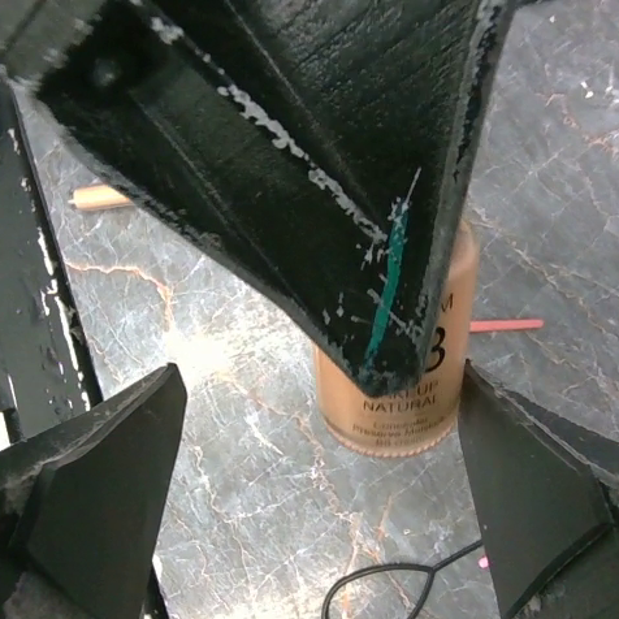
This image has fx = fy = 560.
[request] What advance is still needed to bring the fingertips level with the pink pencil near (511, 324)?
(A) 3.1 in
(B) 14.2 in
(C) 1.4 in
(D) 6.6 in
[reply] A
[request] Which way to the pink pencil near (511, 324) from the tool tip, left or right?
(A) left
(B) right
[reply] B
